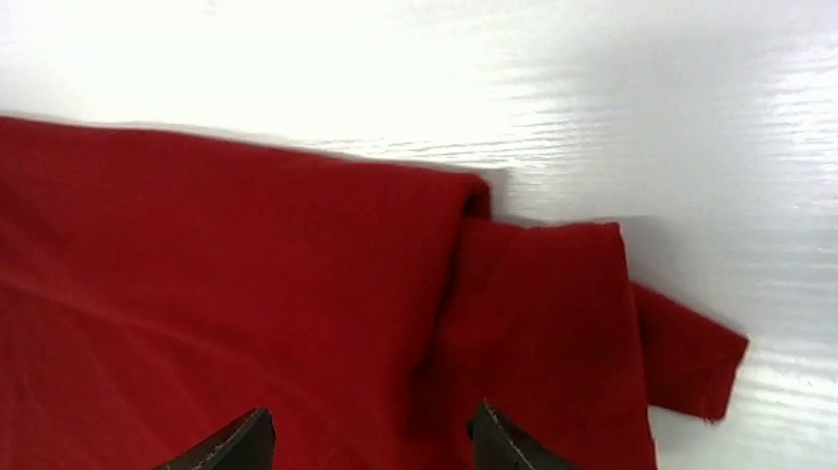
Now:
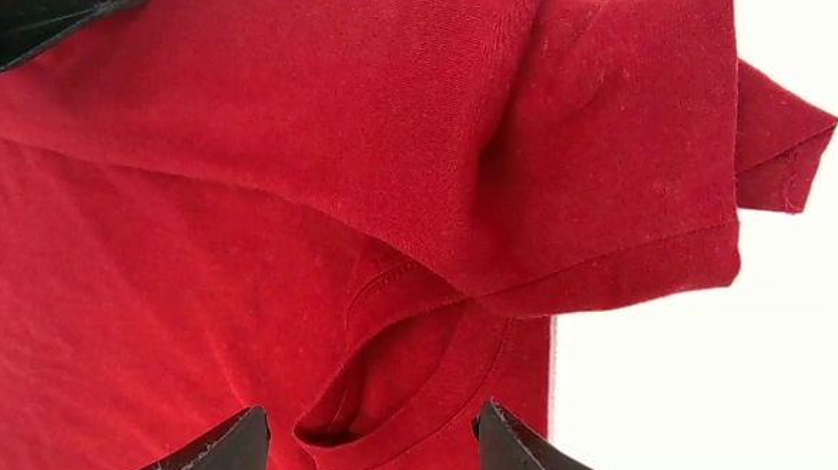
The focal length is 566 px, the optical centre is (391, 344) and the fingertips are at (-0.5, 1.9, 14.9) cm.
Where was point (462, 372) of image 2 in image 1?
out of view
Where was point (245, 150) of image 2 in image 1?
[219, 326]
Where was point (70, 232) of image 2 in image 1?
[90, 373]
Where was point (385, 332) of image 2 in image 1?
out of view
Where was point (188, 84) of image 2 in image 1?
[169, 266]
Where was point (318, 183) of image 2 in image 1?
[282, 364]
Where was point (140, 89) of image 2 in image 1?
[132, 265]
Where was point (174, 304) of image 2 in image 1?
[178, 437]
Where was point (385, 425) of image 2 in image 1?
out of view
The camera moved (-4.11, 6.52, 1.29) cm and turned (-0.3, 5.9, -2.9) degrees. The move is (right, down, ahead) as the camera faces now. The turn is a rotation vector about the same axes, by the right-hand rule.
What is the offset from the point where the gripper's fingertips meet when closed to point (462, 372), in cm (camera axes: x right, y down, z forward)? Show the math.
In image 1: out of view, so can't triangulate
Depth ≈ 22.6 cm
Right of the camera = (x - centre x) * depth / focal length = (462 - 391) * 22.6 / 566 = 2.8 cm
Down from the camera = (y - centre y) * depth / focal length = (372 - 344) * 22.6 / 566 = 1.1 cm
From the fingertips = (right, down, depth) - fingertips = (2.8, 1.1, 22.6) - (-0.5, 1.9, 14.9) = (3.3, -0.8, 7.7) cm
Between the fingers? no
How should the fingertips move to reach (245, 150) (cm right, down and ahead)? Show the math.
In image 1: (219, 326)
Lens distortion: small
Corrected for the turn = (219, 326) rotated by (0.3, -5.9, 2.9) degrees = (154, 312)
Disparity in y = 312 - 150 = 162 px
Pixels from centre = 312 - 344 = -32 px
Depth = (focal length * move down - pixels from centre * move ahead) / disparity = (566 * 6.52 - (-32) * 1.29) / 162 = (3690.32 - (-41.28)) / 162 = 3731.6 / 162 = 23.0 cm
Right of the camera = (x - centre x) * depth / focal length = (245 - 391) * 23.0 / 566 = -5.9 cm
Down from the camera = (y - centre y) * depth / focal length = (150 - 344) * 23.0 / 566 = -7.9 cm
From the fingertips = (right, down, depth) - fingertips = (-5.9, -7.9, 23.0) - (-0.5, 1.9, 14.9) = (-5.4, -9.8, 8.1) cm
Between the fingers? no
